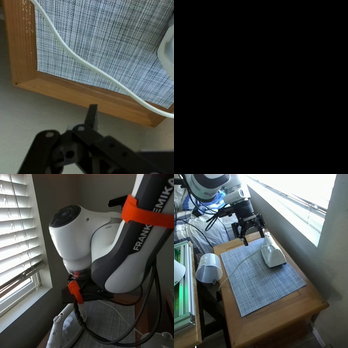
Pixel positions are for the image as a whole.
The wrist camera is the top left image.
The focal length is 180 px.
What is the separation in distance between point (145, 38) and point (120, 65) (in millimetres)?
81

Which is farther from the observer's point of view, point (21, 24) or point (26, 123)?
point (26, 123)

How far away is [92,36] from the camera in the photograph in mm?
333

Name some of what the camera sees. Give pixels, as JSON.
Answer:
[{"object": "pale cord", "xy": [101, 73]}]

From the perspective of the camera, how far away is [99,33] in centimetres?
32.5

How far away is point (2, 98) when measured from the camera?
698 millimetres

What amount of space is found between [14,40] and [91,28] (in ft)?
0.534

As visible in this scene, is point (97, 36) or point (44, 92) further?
point (44, 92)

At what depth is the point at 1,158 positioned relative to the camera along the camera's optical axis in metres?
0.569

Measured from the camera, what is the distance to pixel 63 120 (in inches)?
26.56

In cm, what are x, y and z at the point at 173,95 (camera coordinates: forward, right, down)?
(39.3, 20.4, 1.9)

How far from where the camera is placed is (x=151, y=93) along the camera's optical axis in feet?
1.343

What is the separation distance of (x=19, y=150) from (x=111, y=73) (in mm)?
400

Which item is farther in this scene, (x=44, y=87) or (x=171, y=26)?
(x=44, y=87)

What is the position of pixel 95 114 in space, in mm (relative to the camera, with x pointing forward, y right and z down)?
(138, 7, 21)

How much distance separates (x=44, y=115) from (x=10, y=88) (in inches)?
7.06

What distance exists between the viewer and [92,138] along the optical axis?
102 millimetres

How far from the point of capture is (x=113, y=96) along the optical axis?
45.0cm
